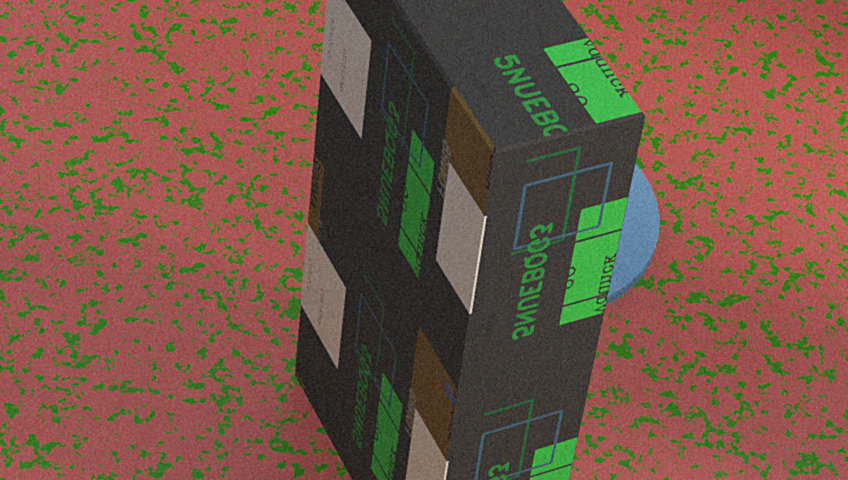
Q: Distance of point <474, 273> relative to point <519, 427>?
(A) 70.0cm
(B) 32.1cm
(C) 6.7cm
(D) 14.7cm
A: C
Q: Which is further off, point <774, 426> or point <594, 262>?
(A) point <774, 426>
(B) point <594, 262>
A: A
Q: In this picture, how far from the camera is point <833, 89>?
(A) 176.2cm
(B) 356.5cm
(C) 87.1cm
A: C
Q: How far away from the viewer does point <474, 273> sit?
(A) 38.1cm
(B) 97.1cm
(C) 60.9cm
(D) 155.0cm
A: C
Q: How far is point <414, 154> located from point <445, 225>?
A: 2.0cm
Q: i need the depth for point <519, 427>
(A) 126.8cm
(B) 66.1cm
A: B
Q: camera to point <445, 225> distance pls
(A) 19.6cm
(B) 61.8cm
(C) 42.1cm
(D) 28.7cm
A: B
